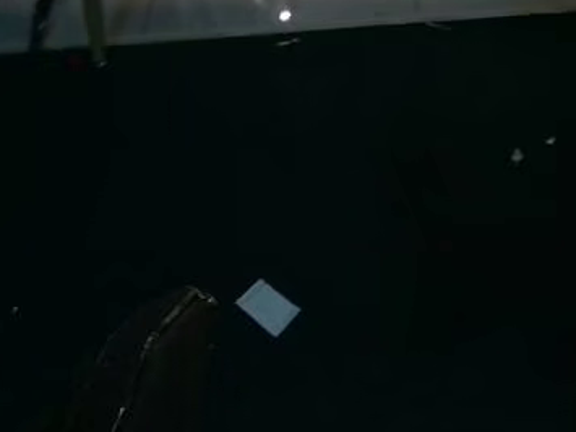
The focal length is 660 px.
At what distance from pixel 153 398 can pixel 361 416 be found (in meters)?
0.77

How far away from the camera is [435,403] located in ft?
2.64

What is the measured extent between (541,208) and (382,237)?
24.0 centimetres

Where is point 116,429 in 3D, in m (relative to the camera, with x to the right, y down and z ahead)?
(-0.018, 0.023, 0.074)

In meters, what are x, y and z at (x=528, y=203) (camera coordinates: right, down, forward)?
(0.356, -0.017, 0.960)

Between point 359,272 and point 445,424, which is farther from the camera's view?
point 359,272

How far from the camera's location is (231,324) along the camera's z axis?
35.90 inches

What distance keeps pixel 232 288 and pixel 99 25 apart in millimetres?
601

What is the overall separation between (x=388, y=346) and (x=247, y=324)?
0.19m

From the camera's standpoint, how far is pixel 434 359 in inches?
32.96

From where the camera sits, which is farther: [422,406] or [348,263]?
[348,263]

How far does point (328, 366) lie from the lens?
854 millimetres

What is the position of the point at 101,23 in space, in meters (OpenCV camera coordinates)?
(-0.333, -0.346, 1.254)

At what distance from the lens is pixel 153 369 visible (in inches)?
3.28

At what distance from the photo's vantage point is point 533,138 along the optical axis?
1.04m

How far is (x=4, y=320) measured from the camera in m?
0.97

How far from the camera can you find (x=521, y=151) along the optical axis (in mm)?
1025

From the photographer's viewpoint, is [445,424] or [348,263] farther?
[348,263]

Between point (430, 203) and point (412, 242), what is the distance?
7.6cm

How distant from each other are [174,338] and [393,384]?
776 millimetres

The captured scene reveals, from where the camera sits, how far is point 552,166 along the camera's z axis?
1.00 metres
